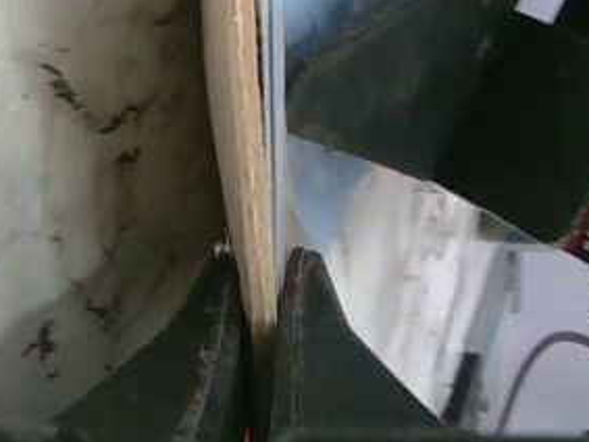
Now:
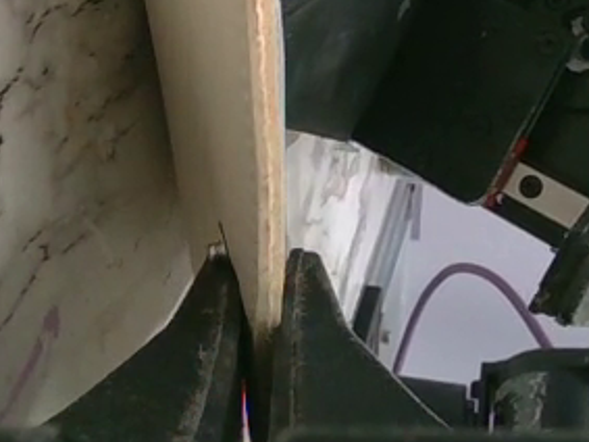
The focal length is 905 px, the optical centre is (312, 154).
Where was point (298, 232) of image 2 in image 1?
[398, 284]
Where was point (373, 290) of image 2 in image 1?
[472, 358]
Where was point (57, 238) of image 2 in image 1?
[181, 248]
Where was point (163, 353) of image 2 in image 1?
on the gripper
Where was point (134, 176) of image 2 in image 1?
hidden
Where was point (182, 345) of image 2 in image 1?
on the gripper
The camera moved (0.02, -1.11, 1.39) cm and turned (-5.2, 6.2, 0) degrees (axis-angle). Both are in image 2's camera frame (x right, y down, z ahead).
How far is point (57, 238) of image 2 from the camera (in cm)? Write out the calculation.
Match in image 1: (181, 248)
Lens distortion: small
With the camera's turn undone = (181, 248) rotated by (5.2, -6.2, 0) degrees = (80, 167)
Disparity in y = 167 - 238 = -71 px
Pixels from centre = 167 - 154 = 13 px
Depth = (focal length × move down - pixels from centre × move ahead) / disparity = (905 × (-1.11) - 13 × 1.39) / (-71) = (-1004.55 - 18.07) / (-71) = -1022.62 / (-71) = 14.4 cm
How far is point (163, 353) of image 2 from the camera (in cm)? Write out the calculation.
Match in image 1: it moves with the camera, so can't triangulate
Depth by eye ≈ 9.8 cm
